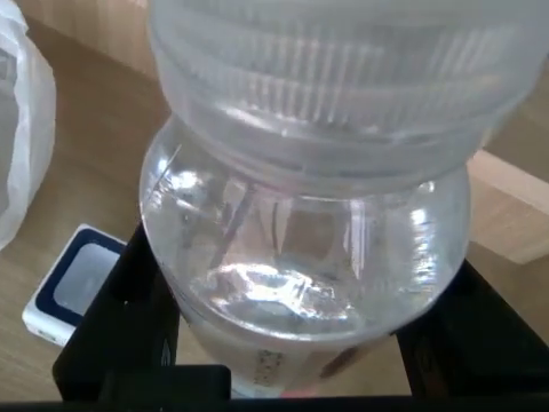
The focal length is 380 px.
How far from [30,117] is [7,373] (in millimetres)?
288

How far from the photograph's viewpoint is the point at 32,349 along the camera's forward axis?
14.83 inches

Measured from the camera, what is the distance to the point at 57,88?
0.533 metres

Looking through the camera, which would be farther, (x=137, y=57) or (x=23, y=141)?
(x=137, y=57)

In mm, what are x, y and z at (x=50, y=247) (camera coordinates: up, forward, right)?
(-51, 432, -271)

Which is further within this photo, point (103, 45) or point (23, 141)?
point (103, 45)

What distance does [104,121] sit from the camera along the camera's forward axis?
21.34 inches

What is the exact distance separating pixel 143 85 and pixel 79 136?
139mm

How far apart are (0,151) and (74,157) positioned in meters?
0.089

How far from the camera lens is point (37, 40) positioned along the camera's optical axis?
548 mm

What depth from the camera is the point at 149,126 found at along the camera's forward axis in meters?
0.563

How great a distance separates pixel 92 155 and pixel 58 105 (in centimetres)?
9.7

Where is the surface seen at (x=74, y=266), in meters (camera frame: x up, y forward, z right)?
(-0.065, 0.384, -0.214)

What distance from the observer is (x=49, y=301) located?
0.358 m

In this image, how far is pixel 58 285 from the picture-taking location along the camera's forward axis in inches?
14.57

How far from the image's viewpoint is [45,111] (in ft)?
1.491

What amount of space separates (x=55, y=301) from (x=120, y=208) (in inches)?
6.23

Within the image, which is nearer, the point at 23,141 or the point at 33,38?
the point at 23,141

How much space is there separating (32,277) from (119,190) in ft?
0.501

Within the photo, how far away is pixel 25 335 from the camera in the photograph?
381 millimetres

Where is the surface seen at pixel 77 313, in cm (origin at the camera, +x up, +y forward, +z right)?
(-10.9, 36.3, -20.0)
